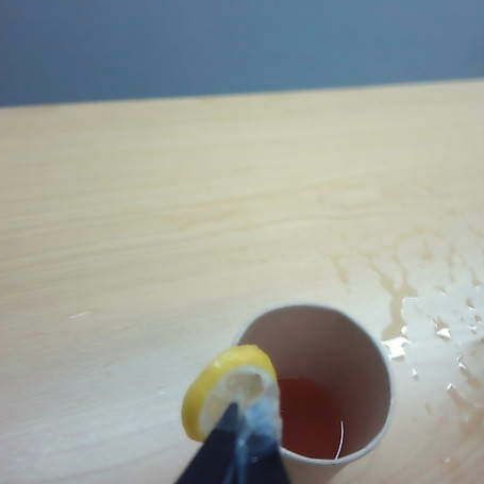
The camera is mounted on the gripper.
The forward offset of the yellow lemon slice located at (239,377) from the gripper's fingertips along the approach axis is 8 cm.
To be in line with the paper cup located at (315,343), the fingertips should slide 2 cm to the right.
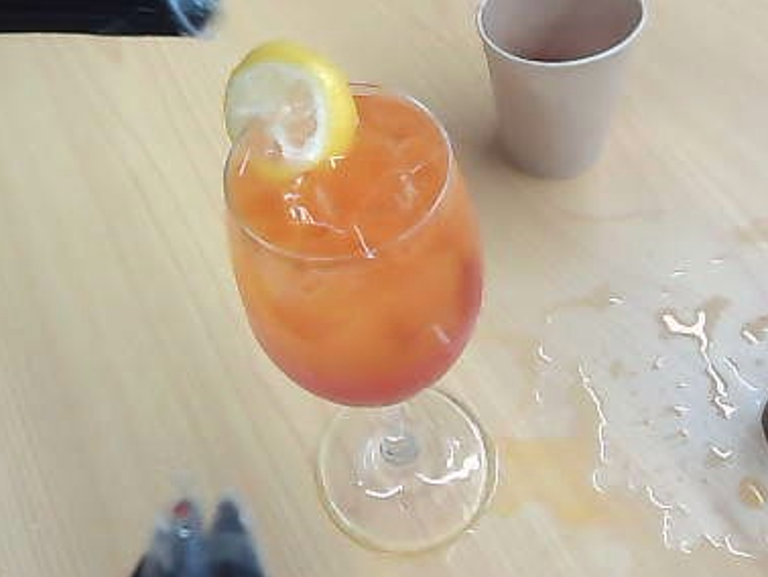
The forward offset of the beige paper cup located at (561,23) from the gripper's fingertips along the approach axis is 38 cm.
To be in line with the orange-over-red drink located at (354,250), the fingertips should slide 2 cm to the right.
